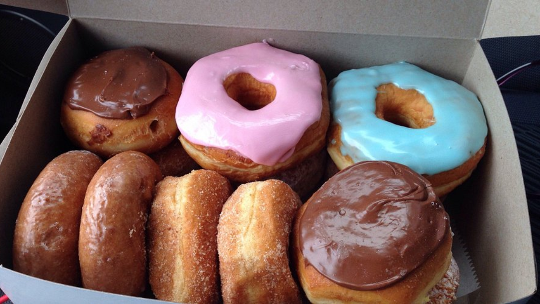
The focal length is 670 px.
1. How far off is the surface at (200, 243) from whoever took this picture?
Approximately 36.8 cm.
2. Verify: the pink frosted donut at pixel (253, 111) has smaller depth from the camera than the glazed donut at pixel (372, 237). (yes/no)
No.
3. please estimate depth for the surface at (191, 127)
Approximately 41.2 cm.
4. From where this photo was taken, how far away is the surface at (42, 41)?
Approximately 52.9 cm.
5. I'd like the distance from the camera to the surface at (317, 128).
Approximately 42.0 cm.
